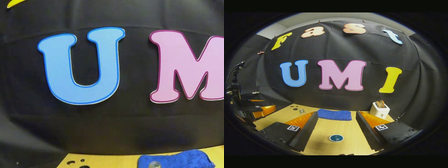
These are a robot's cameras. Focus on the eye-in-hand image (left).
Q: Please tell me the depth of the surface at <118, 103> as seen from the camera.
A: 53.1 centimeters
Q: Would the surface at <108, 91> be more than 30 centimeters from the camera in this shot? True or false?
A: true
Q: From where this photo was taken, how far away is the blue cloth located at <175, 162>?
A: 51.1 centimeters
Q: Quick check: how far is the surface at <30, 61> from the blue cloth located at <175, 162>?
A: 77.2 centimeters
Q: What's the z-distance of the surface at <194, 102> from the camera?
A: 50.8 centimeters
